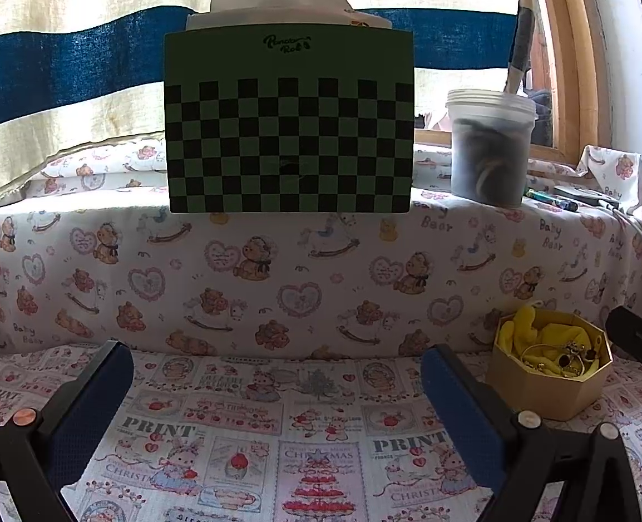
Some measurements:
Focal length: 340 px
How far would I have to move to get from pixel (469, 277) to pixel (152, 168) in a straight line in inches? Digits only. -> 13.4
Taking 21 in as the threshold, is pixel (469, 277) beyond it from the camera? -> No
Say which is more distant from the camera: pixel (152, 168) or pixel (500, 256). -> pixel (152, 168)
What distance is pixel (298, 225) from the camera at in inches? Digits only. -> 10.1
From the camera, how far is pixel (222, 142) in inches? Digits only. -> 8.2
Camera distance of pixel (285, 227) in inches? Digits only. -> 10.1
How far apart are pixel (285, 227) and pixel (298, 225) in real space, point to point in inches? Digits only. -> 0.4
